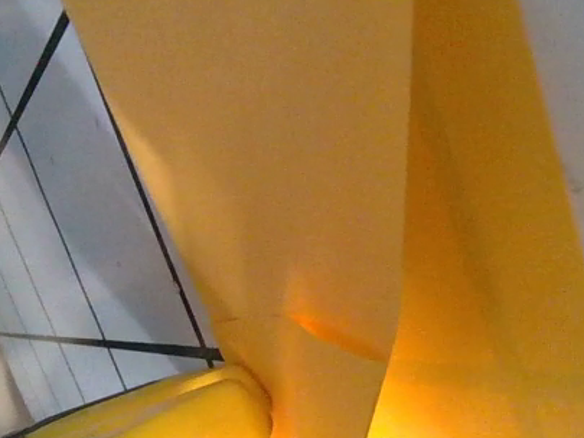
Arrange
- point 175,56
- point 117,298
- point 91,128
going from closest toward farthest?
1. point 175,56
2. point 91,128
3. point 117,298

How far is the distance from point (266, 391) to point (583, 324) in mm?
74

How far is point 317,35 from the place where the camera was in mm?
82

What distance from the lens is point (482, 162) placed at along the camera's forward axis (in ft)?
0.235

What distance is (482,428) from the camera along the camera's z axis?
0.086 metres

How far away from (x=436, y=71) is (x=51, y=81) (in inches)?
5.83

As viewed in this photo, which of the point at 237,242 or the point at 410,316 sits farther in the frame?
the point at 237,242

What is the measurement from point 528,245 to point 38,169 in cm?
21.0

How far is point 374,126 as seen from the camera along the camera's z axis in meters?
0.080

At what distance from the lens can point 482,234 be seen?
75 mm

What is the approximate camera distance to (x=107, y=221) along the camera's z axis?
186mm

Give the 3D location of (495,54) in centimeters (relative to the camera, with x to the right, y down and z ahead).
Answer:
(2.3, -1.9, 6.6)

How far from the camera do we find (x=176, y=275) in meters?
0.158

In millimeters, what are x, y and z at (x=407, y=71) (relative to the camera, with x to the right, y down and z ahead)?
(15, -19, 74)

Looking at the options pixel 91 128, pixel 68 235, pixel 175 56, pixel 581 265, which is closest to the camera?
pixel 581 265

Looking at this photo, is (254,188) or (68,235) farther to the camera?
(68,235)

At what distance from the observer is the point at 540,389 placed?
2.96 inches

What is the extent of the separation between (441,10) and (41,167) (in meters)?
0.196

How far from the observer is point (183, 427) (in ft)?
0.359

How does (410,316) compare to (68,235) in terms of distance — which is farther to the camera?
(68,235)

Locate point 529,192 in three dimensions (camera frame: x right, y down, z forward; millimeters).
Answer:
(28, -3, 68)

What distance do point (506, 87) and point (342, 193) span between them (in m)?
0.030
